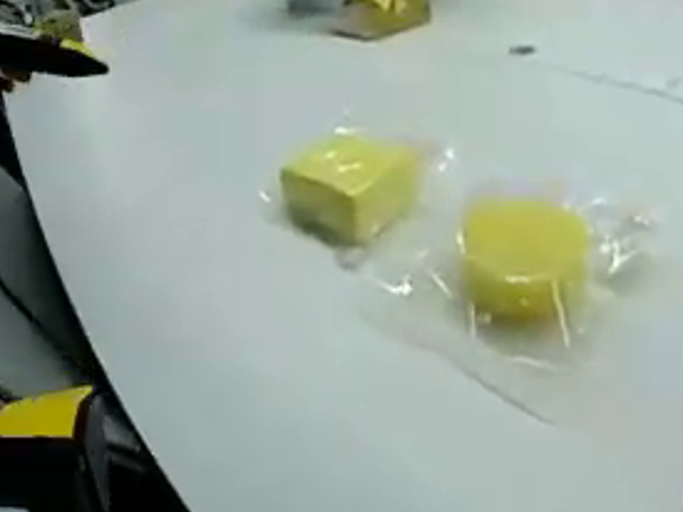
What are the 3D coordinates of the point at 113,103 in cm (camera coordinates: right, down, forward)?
(-36.3, -22.5, 74.5)

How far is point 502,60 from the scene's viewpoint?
608mm

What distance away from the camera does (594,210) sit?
0.348 metres

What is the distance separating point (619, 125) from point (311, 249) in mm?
311

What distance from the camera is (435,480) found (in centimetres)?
22.5

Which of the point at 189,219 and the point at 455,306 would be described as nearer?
the point at 455,306

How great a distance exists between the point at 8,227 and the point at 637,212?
1.804 feet

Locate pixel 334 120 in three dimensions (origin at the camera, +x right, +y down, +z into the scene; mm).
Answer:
(-9, -143, 544)

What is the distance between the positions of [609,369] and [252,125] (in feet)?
1.488

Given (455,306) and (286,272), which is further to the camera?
(286,272)

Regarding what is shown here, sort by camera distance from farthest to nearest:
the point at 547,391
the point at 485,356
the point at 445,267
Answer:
the point at 445,267
the point at 485,356
the point at 547,391

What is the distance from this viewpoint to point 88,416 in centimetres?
9.5

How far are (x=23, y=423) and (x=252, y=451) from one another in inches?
7.16

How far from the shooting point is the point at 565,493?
0.667ft

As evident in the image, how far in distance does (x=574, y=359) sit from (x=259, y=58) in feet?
2.229

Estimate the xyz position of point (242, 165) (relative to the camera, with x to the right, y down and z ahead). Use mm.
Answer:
(-97, -86, 501)

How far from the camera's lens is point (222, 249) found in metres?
0.396

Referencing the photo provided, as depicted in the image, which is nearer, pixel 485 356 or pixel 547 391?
pixel 547 391

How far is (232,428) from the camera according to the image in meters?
0.268

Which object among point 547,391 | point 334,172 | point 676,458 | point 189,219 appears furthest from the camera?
point 189,219

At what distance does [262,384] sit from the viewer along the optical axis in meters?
0.290

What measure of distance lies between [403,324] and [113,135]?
508 mm

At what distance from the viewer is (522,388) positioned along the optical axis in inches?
9.96
